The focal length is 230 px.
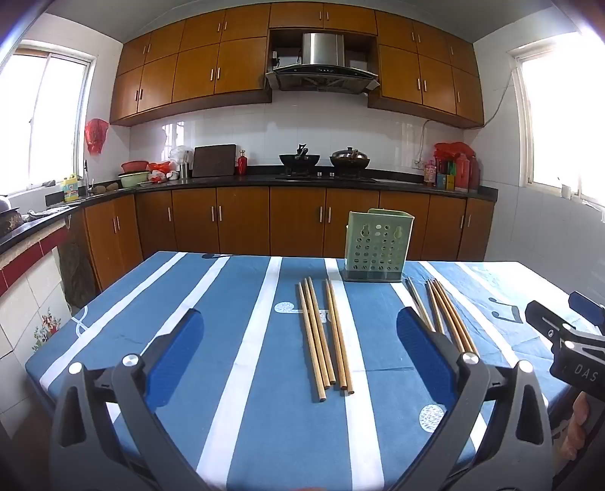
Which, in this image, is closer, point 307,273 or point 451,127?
point 307,273

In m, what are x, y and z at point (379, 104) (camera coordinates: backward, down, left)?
(-1.629, -1.214, -0.663)

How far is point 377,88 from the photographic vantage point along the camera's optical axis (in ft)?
4.91

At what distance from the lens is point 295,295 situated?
40.9 centimetres

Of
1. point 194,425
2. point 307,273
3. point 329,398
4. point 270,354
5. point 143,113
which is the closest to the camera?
point 194,425

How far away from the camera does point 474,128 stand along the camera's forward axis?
1.60 meters

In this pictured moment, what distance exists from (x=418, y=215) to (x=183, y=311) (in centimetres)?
163.3

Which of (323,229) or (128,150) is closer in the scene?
(323,229)

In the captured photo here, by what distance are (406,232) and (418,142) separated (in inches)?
77.47

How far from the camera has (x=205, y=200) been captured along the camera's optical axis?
150.8 centimetres

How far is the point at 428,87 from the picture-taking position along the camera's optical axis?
1.38 metres

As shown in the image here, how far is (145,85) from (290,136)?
4.919 feet

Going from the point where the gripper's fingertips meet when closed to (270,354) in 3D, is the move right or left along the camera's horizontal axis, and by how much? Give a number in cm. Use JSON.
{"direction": "left", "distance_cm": 3.9}

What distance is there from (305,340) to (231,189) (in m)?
1.38

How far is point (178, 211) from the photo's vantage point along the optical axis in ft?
5.03

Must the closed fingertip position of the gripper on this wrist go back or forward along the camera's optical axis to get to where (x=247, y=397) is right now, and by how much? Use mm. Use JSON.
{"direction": "forward", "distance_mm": 71}

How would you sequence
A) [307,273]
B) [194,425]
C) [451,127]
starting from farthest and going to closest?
1. [451,127]
2. [307,273]
3. [194,425]

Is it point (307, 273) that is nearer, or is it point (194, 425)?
point (194, 425)

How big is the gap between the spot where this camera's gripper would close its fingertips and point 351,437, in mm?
153

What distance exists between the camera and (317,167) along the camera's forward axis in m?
1.90

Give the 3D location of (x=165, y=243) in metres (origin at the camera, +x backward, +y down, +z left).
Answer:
(-1.618, -0.022, 1.084)

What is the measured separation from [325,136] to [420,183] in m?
1.02

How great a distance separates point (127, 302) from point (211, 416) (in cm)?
28.9

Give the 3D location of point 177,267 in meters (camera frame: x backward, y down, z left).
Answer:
(-0.488, 0.048, 0.292)

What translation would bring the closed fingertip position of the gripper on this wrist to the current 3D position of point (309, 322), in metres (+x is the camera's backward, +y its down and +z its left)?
(-0.199, 0.077, -0.011)

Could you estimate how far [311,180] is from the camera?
1493 mm

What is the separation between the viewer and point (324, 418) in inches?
7.14
